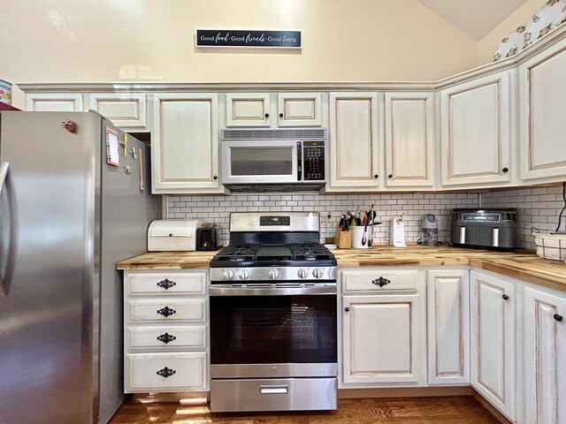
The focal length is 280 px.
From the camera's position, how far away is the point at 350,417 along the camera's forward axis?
1669 mm

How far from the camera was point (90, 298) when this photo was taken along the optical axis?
1444 mm

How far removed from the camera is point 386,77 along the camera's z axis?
2.42 meters

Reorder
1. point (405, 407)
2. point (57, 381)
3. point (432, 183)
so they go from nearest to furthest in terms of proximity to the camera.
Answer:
point (57, 381)
point (405, 407)
point (432, 183)

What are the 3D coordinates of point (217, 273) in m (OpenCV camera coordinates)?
(-0.40, 0.37, 1.67)

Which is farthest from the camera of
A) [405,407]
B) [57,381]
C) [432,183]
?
[432,183]

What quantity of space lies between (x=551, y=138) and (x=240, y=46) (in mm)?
2288

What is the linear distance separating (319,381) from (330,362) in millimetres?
128

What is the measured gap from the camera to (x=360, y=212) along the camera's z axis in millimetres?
2395

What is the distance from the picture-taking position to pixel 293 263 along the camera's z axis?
1665 millimetres

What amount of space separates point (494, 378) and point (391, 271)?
2.52 feet

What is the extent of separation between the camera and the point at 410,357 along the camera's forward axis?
5.66ft

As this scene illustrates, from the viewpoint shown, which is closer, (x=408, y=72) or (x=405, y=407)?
(x=405, y=407)

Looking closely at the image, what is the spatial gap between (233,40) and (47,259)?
2132 millimetres

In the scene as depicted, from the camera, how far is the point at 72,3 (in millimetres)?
2350

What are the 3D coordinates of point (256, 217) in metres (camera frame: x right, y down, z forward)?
(-0.22, 0.05, 2.29)

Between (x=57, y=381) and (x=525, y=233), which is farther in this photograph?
(x=525, y=233)

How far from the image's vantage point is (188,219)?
234 centimetres

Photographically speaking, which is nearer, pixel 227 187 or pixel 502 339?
pixel 502 339

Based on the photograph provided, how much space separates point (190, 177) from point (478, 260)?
200 centimetres

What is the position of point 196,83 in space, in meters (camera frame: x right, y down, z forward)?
(-0.64, -0.95, 2.03)

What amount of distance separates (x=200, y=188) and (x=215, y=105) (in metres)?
0.63

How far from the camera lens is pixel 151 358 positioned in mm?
1691
